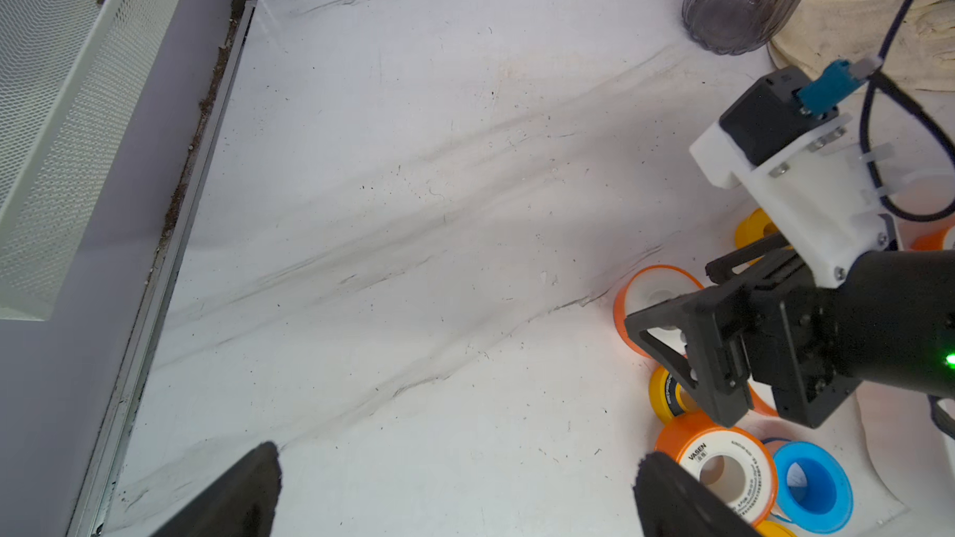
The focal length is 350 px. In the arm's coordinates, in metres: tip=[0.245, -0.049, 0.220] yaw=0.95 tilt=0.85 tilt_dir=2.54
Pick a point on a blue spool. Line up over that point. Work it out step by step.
Blue spool: pixel (816, 506)
Spot straight below the gripper: (478, 439)
Offset right in the image ≈ 0.238 m
Offset up in the image ≈ -0.042 m
Image right, in the arm's axes = (cos(yaw), sin(yaw)) = (cos(0.95), sin(0.95)) = (0.582, 0.813)
Image up, in the arm's axes = (-sin(yaw), cos(yaw)) = (-0.813, 0.582)
Move = offset right · image right + offset up · image up = 0.238 · (0.582, 0.813) + (-0.042) · (-0.813, 0.582) = (0.173, 0.169) m
New position = tip + move = (0.245, -0.049) + (0.173, 0.169) = (0.418, 0.120) m
Length of the move = √(0.173² + 0.169²) = 0.242 m
Lined up already (within 0.02 m)? 0.242 ≥ 0.02, so no
